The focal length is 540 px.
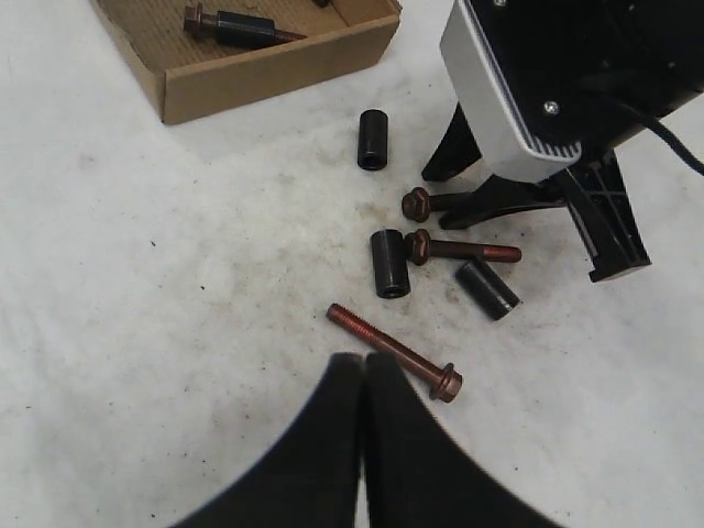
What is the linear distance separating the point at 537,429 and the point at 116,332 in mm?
208

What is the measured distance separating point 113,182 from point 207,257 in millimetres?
61

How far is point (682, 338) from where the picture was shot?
33.3cm

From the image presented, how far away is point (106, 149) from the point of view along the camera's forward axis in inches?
11.01

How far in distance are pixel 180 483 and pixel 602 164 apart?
0.23 m

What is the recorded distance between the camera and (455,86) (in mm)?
200

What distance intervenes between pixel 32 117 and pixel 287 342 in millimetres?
172

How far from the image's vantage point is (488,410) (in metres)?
0.27

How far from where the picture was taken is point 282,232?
0.29 meters

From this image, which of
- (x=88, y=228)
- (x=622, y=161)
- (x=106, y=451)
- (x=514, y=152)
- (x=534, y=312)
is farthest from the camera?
(x=622, y=161)

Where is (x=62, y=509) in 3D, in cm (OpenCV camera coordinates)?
(-10.9, 10.1, 20.6)

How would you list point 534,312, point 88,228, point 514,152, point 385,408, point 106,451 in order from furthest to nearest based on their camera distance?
point 534,312, point 88,228, point 106,451, point 514,152, point 385,408

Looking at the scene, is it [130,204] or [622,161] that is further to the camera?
[622,161]

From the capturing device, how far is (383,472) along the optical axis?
0.253 ft

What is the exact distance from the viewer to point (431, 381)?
263 millimetres

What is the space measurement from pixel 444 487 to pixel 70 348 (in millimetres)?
210

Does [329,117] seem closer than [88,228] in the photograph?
No

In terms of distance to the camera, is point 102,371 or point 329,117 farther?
point 329,117

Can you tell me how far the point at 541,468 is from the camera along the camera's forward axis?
0.27m

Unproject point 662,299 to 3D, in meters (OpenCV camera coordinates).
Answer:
(0.194, 0.037, 0.343)

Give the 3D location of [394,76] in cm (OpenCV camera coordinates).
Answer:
(2.8, -11.1, 36.8)

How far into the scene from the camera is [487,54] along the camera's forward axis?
186mm

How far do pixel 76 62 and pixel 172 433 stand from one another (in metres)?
0.20
